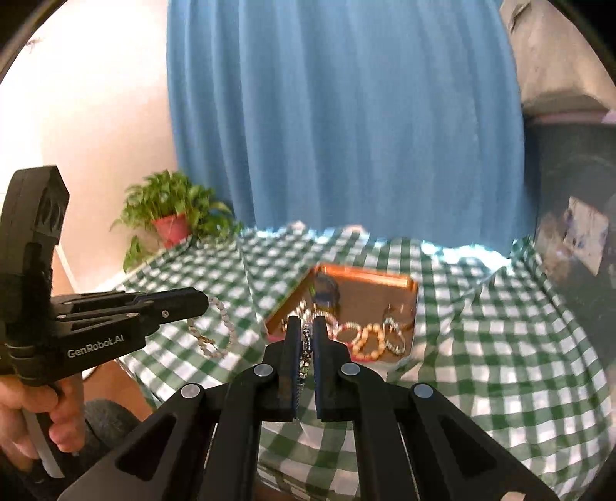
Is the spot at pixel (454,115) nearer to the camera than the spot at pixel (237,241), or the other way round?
The spot at pixel (454,115)

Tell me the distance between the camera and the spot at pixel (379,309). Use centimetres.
Roughly 43.4 centimetres

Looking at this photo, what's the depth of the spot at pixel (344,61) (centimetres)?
Roughly 48.5 centimetres

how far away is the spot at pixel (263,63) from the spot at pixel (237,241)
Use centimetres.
Roughly 62.8 centimetres

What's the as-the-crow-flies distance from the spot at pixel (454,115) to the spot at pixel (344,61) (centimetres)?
Roughly 34.0 centimetres

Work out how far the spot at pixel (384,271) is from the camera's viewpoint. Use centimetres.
Roughly 54.8 centimetres

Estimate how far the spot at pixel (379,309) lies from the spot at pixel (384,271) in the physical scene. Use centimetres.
Roughly 14.0 centimetres

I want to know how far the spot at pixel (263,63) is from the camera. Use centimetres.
Roughly 55.7 centimetres

